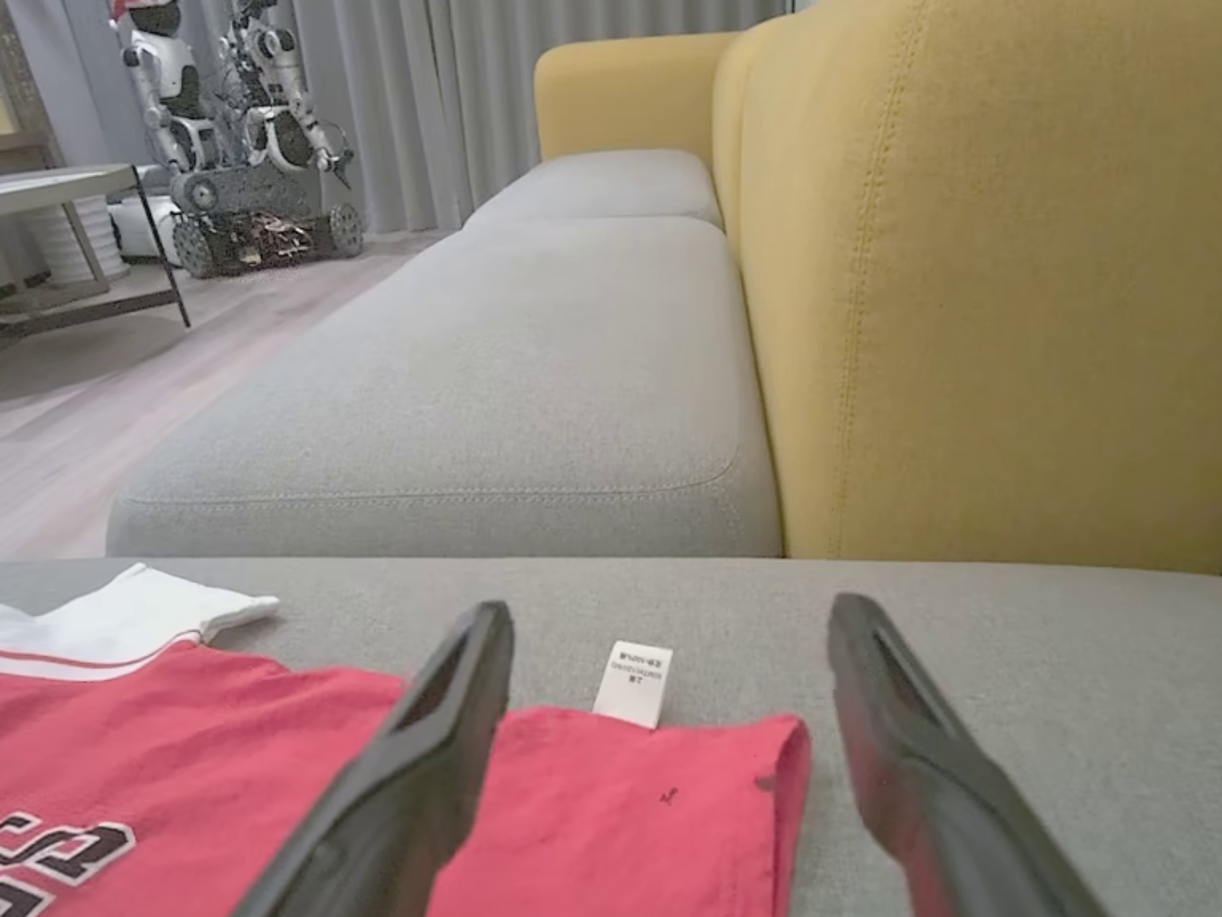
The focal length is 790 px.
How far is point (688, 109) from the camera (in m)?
2.481
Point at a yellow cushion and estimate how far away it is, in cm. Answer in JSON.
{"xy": [1044, 198], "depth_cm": 42.2}
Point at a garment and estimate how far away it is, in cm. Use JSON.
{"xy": [32, 803], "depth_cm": 28.7}
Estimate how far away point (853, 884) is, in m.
0.252
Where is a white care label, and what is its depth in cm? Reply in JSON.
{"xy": [634, 675], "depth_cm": 31.3}
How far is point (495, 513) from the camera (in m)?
0.602
